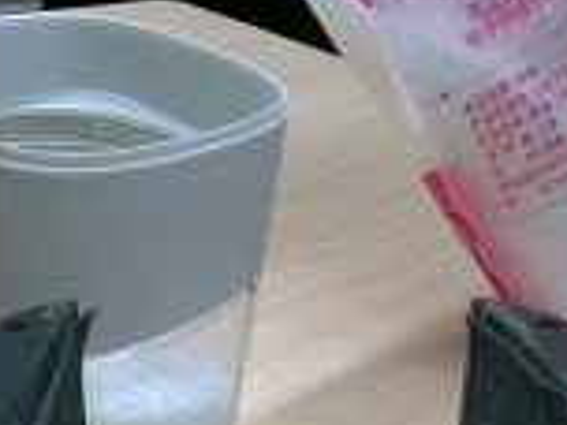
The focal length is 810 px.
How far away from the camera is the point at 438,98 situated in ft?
0.798

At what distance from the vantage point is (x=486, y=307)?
0.104m

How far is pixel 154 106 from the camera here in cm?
18.4

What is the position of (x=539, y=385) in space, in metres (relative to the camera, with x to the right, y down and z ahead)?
(0.026, 0.018, 0.085)

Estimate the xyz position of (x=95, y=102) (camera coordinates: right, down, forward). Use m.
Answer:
(-0.043, -0.025, 0.185)

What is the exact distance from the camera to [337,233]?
345mm

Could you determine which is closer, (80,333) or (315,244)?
(80,333)

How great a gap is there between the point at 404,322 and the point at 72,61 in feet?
0.513

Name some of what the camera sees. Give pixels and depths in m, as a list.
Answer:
- pink bag [557,80]: 0.247 m

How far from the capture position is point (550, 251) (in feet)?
0.839

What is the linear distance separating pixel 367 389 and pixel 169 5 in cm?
48.5

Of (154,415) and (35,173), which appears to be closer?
(35,173)

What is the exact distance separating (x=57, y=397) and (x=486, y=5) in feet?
0.645

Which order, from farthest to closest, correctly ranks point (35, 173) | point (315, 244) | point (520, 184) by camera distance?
1. point (315, 244)
2. point (520, 184)
3. point (35, 173)

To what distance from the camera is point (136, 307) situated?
137mm

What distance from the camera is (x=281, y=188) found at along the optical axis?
37.8 cm

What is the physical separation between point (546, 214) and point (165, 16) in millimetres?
441

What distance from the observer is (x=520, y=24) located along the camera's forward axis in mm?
246
